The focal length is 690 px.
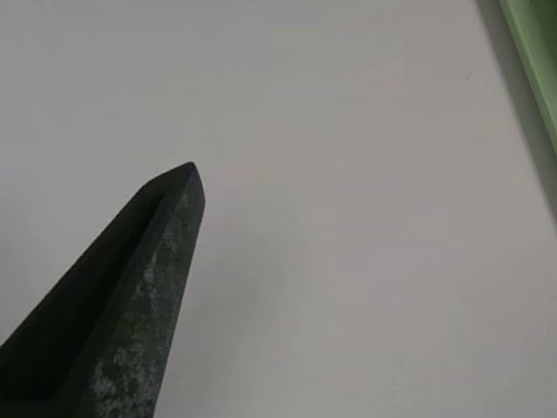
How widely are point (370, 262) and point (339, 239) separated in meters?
0.015

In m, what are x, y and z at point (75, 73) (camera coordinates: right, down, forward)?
(-0.082, -0.056, 0.304)

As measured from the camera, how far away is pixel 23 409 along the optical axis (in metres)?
0.080

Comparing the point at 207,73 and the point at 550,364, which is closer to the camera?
the point at 550,364

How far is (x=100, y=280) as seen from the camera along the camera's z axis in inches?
3.92

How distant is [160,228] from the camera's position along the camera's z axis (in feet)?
0.366

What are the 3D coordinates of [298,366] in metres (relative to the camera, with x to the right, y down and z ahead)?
(0.008, 0.060, 0.266)

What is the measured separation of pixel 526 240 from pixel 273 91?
0.124 m

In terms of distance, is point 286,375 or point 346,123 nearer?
point 286,375

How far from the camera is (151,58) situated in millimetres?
305

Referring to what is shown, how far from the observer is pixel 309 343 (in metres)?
0.268

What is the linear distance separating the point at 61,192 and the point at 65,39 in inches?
2.65

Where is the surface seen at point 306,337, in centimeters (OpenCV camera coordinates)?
(1.2, 4.9, 26.9)

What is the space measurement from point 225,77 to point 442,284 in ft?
0.413

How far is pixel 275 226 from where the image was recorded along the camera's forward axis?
282 millimetres

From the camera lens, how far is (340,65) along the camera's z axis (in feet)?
0.988

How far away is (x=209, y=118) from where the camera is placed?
296 mm

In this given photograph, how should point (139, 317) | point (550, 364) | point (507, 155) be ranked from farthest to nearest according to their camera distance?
point (507, 155), point (550, 364), point (139, 317)

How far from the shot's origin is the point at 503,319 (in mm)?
267

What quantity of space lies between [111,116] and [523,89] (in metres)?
0.176

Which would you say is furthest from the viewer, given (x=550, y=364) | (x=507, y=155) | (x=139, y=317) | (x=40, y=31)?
(x=40, y=31)

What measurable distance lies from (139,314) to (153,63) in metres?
0.220
